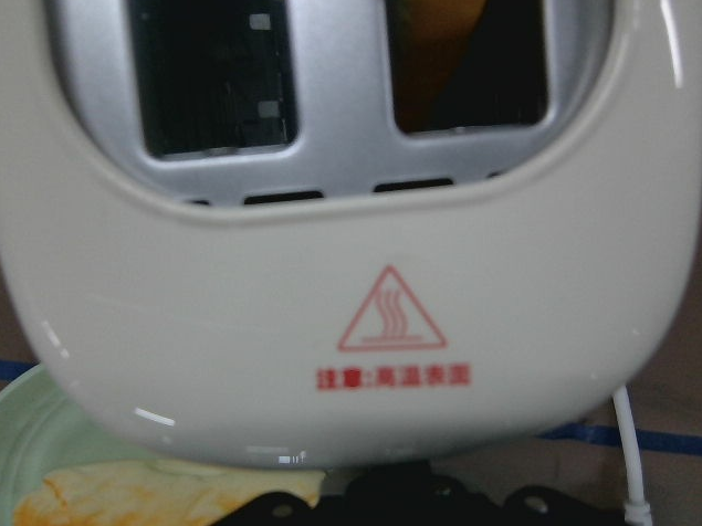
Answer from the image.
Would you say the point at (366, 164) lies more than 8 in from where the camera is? no
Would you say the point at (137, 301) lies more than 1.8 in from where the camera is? yes
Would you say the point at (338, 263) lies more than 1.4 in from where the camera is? yes
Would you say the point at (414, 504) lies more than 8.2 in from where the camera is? no
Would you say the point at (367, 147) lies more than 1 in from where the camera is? yes
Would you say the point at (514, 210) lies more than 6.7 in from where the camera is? no
